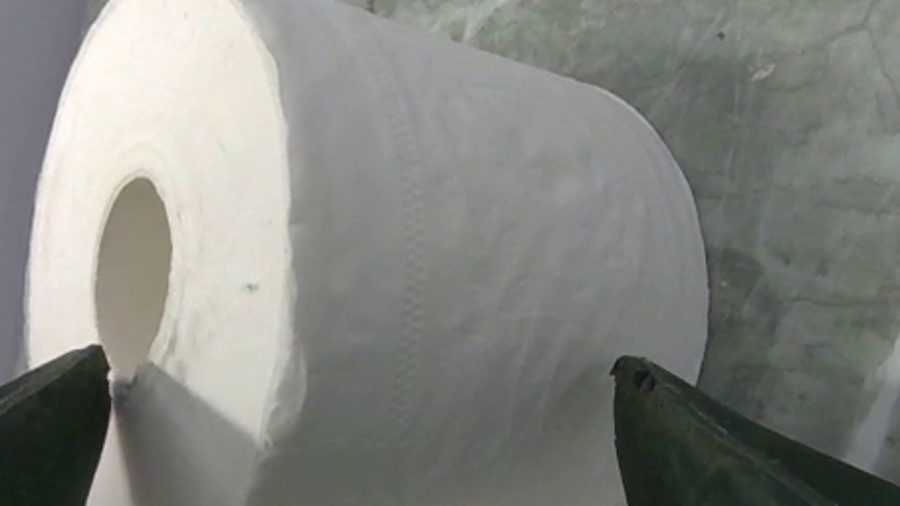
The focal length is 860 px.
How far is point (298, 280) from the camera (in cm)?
11.3
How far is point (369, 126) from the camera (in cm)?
12.5
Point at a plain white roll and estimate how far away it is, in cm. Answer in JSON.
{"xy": [363, 247], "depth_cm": 12.0}
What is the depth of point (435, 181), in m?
0.130
